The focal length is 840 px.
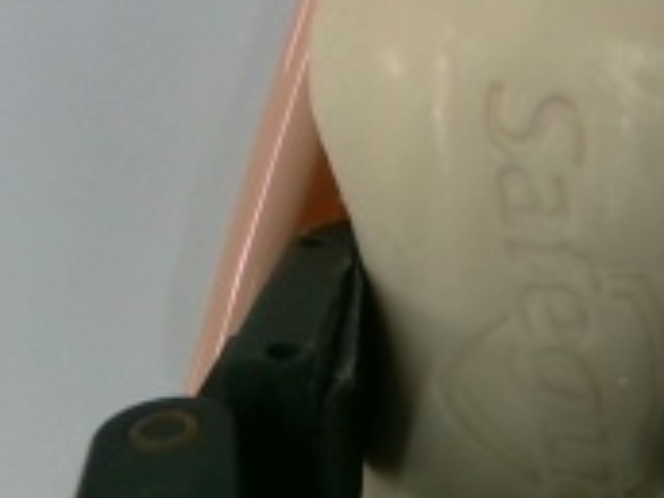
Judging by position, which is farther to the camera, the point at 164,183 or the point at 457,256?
the point at 164,183

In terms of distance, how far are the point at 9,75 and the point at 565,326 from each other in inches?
4.65

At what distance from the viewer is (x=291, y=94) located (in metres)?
0.104

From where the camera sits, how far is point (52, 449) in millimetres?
171

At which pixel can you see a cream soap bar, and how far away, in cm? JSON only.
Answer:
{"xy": [546, 148], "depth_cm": 6.6}

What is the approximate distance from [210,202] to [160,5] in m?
0.033

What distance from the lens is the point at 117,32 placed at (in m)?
0.145

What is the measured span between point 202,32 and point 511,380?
89 millimetres

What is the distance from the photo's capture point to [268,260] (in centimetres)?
10.6

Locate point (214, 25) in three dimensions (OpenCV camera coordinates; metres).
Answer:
(-0.018, -0.036, 0.138)

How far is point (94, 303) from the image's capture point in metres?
0.160

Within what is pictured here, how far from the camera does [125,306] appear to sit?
157 mm

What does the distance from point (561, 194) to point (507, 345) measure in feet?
0.048

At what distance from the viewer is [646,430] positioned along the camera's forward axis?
0.072 meters

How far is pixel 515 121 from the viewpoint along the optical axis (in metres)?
0.066

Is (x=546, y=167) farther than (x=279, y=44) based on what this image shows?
No

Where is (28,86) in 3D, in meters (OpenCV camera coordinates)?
(-0.051, -0.028, 0.153)

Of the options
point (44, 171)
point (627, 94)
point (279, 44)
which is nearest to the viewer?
point (627, 94)
